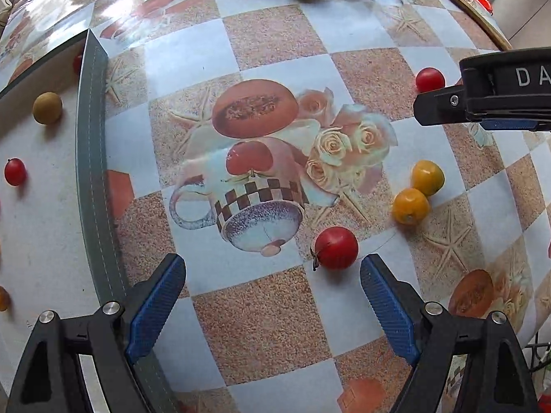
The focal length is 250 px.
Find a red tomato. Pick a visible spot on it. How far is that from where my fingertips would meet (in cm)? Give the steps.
Where the fingertips would meet: pixel (271, 253), depth ≈ 13.1 cm
Red tomato: pixel (334, 248), depth ≈ 11.8 cm
Ahead = object depth − fingertip depth = 11.8 − 13.1 = -1.3 cm
Right of the fingertips ≈ 3.1 cm
Down from the fingertips ≈ -0.5 cm
Total distance = √(ahead² + right² + down²) = √((-1.3)² + 3.1² + (-0.5)²) = 3.4 cm
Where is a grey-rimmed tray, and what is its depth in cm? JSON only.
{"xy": [95, 153], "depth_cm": 12.5}
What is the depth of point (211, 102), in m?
0.150
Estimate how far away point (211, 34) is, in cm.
16.3
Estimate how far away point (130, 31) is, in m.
0.165
